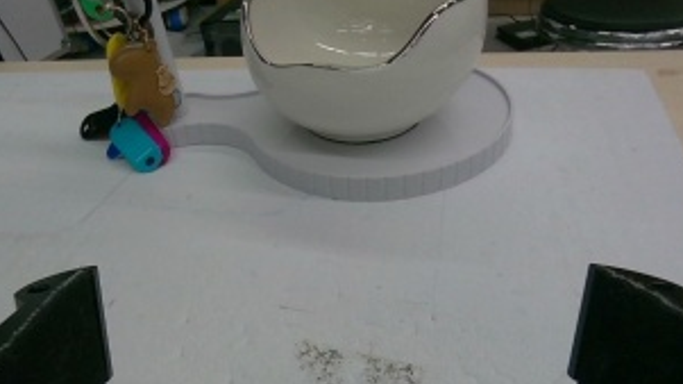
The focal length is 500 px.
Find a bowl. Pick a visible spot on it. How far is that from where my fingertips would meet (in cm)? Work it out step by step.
Where the fingertips would meet: at (324, 293), depth ≈ 11.2 cm
Bowl: at (384, 67), depth ≈ 23.3 cm
Ahead = object depth - fingertip depth = 23.3 - 11.2 = 12.1 cm
Right of the fingertips ≈ 3.8 cm
Down from the fingertips ≈ -10.0 cm
Total distance = √(ahead² + right² + down²) = √(12.1² + 3.8² + (-10.0)²) = 16.2 cm
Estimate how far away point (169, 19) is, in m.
2.748
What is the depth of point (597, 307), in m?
0.084
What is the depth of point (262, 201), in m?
0.285
